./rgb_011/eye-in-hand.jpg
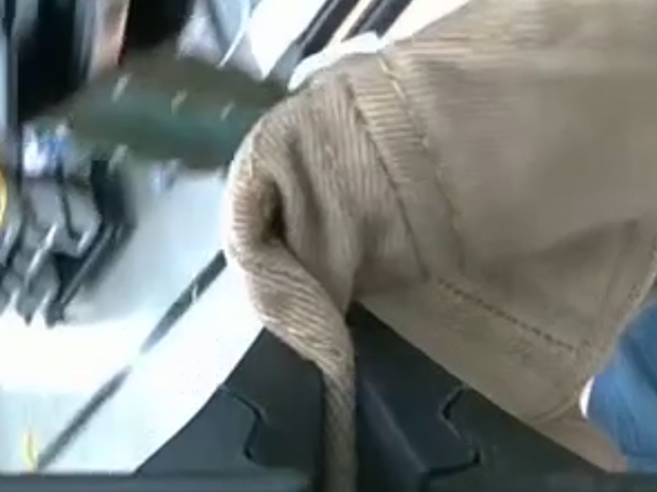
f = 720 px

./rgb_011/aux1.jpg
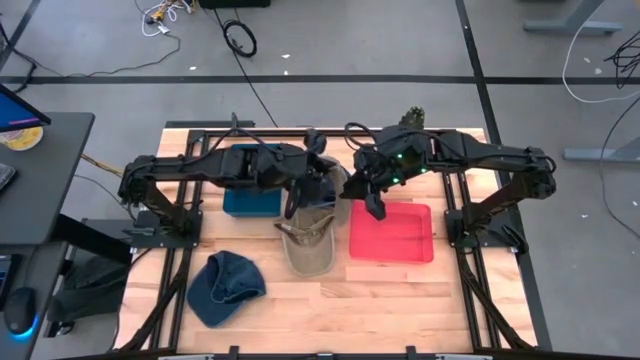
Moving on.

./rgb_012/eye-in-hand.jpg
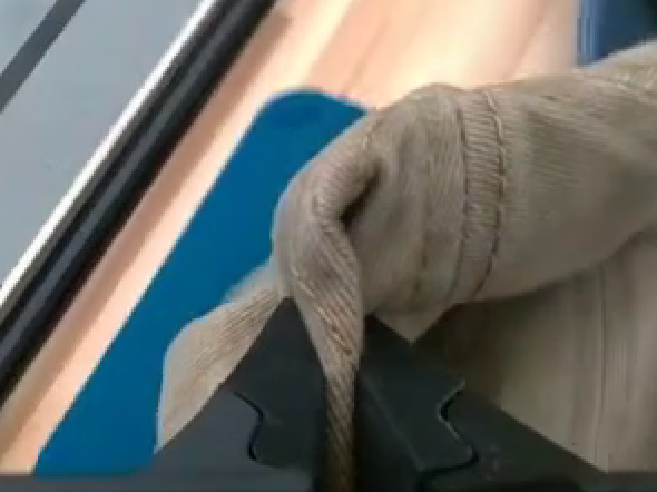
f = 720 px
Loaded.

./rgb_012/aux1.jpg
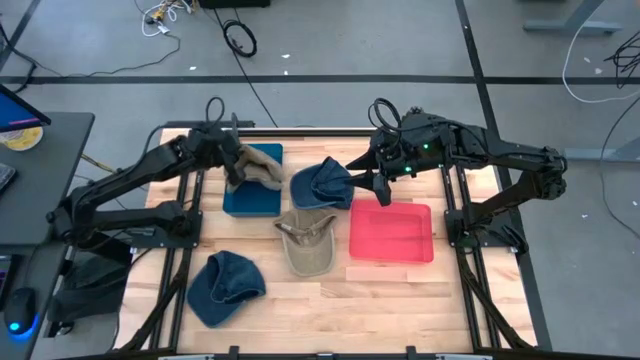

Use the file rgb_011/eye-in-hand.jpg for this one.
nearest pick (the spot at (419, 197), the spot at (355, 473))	the spot at (355, 473)
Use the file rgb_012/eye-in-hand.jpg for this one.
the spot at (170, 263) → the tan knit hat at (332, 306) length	7 inches
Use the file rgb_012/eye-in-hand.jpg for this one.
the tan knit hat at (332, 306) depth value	4 inches
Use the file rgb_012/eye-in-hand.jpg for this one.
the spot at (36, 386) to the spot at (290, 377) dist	11 inches
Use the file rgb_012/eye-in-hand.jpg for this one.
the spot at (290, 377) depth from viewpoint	3 inches
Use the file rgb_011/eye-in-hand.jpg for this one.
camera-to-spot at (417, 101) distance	4 inches
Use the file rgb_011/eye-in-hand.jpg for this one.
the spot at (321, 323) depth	4 inches
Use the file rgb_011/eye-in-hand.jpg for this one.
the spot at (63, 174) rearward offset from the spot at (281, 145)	119 inches
